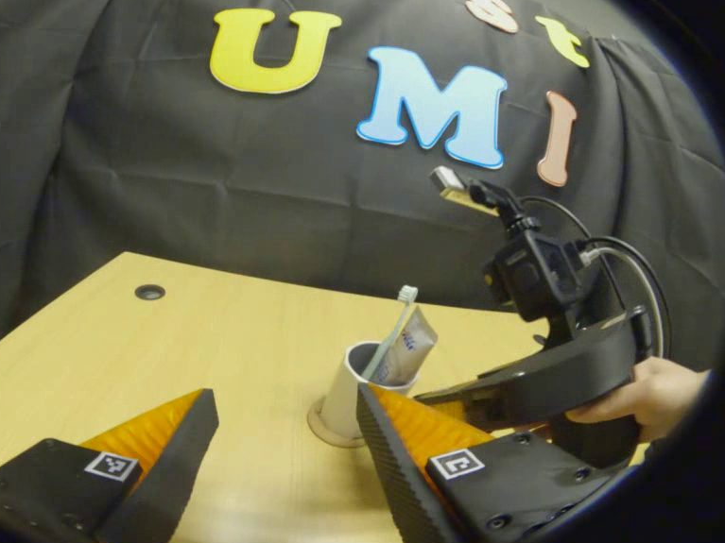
- Is the round tan coaster near (323, 432) further back in the scene than the surface at (208, 405)? Reply YES or NO.
- YES.
- depth of the tall white cup near (342, 389)
- Measured from the camera, the tall white cup near (342, 389) is 282 millimetres away.
- In three-dimensional space, how far apart are the surface at (310, 334) and the tall white cup near (342, 389)?
- Between the surface at (310, 334) and the tall white cup near (342, 389), the distance is 248 millimetres.
